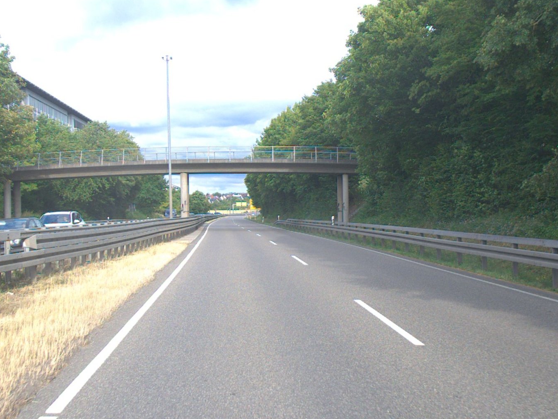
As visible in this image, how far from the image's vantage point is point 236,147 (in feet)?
184

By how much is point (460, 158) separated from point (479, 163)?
3.20 feet

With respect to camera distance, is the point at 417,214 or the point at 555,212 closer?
the point at 555,212

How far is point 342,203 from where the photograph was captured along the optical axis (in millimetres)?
60571

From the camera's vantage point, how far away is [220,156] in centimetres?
6222

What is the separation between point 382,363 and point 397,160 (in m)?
41.5

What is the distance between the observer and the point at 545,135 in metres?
23.8

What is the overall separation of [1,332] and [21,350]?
0.97 meters

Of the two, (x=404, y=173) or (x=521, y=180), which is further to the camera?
(x=404, y=173)

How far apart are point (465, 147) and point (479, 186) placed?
180 cm

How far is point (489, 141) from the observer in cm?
2906

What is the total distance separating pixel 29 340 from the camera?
730 centimetres

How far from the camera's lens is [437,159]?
33.8 metres

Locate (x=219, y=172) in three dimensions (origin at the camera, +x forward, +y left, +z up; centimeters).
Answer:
(6015, 541, 319)

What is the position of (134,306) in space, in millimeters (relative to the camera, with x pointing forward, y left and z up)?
(10749, 2352, -1502)

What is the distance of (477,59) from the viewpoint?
18.2 metres

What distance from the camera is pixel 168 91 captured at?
43.0 meters

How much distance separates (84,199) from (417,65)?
53.2 meters

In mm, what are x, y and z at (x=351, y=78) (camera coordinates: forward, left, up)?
(38113, -4161, 7106)

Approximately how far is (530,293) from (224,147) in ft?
147

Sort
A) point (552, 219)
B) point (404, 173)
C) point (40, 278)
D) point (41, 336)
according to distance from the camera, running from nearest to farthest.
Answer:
point (41, 336), point (40, 278), point (552, 219), point (404, 173)

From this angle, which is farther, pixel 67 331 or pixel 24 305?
pixel 24 305

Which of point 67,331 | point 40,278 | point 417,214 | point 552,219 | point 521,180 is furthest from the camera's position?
point 417,214
